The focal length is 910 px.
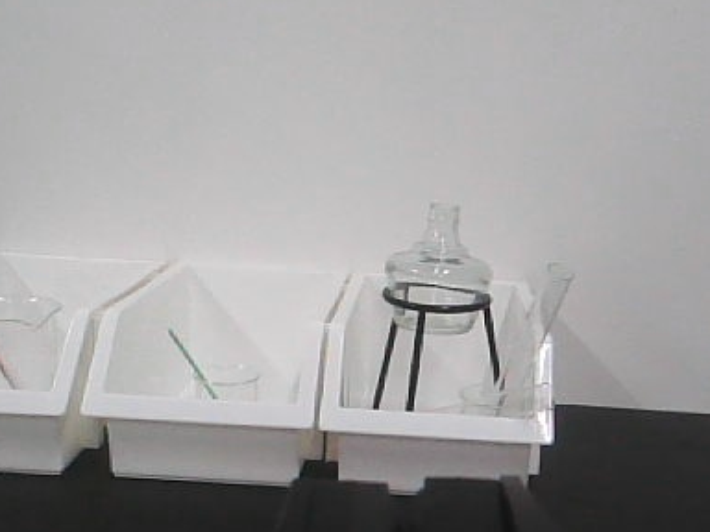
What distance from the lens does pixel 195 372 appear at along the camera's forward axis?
2.612ft

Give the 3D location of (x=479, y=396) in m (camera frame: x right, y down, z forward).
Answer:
(0.097, 0.102, 0.702)

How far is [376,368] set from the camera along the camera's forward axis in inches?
29.79

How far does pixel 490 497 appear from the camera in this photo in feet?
0.348

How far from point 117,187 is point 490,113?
0.332 meters

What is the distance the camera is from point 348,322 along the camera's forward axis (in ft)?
2.124

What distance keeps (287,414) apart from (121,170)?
326 mm

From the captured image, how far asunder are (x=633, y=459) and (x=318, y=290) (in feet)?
0.991

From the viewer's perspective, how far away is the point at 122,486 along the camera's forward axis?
0.611 meters

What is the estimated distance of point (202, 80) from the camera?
2.611ft

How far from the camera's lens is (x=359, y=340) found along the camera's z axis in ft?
2.402

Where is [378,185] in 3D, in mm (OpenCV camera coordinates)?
(21, -71, 804)

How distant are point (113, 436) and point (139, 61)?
33.8cm

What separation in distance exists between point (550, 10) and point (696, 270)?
26.2cm

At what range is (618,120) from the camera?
781 millimetres

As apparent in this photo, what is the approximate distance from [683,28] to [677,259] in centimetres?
19.7

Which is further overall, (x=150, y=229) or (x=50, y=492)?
(x=150, y=229)

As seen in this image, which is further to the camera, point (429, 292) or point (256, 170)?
point (256, 170)

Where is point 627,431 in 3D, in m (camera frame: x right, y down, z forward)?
(0.228, 0.138, 0.748)

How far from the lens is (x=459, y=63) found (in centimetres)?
78.0

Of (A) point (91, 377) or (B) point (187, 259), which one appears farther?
(B) point (187, 259)
